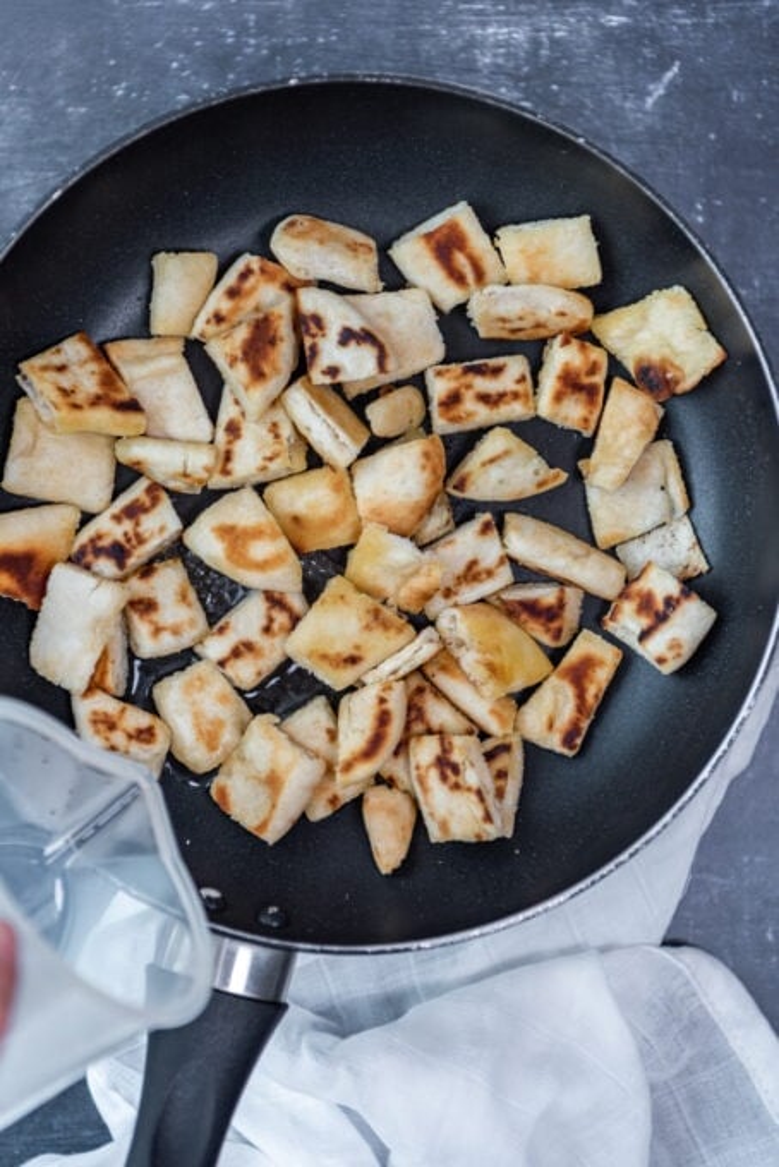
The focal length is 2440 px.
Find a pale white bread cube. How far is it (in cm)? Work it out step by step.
Location: (661, 342)
Edge pixels: (599, 314), (716, 366)
Apparent size = √((716 - 599)² + (366 - 314)²) = 128 px
Actual size ≈ 4.2 cm
Distance = focal length × actual size / apparent size = 2440 × 4.2 / 128 = 80.1 cm
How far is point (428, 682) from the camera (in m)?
0.796
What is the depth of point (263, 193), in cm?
81.4
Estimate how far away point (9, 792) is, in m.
0.718
